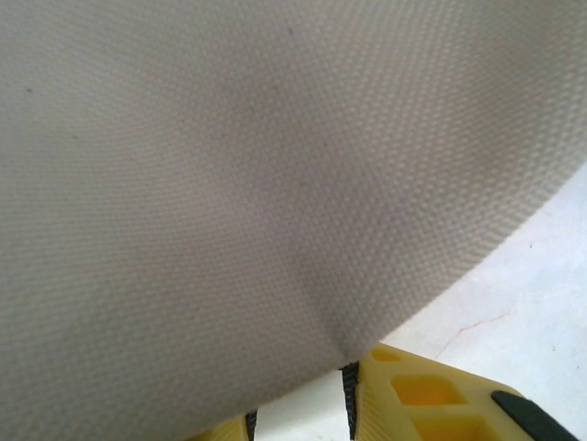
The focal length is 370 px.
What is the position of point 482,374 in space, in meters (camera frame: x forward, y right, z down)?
(0.119, 0.062, 0.050)

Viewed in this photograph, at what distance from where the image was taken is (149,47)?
7.9cm

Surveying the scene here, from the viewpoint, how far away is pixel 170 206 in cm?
7.6

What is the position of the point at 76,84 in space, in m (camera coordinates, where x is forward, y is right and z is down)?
(0.079, -0.047, -0.030)

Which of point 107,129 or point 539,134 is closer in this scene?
point 539,134

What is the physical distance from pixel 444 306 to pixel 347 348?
5.9cm

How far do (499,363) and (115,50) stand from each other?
142mm

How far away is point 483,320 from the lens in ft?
0.379

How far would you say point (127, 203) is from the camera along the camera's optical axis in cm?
7.5

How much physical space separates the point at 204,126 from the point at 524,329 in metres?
0.119

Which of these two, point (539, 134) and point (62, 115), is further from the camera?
point (62, 115)

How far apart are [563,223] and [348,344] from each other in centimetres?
10.0

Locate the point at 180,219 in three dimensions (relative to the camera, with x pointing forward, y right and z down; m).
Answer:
(0.074, -0.023, 0.000)

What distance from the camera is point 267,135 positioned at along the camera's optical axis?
7.4 cm

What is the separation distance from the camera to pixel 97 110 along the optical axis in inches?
3.15

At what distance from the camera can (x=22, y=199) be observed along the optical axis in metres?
0.072

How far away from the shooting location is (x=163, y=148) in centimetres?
8.0

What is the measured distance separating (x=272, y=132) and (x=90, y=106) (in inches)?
1.63

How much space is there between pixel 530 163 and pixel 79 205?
0.082 meters

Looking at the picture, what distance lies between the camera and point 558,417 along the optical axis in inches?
5.22
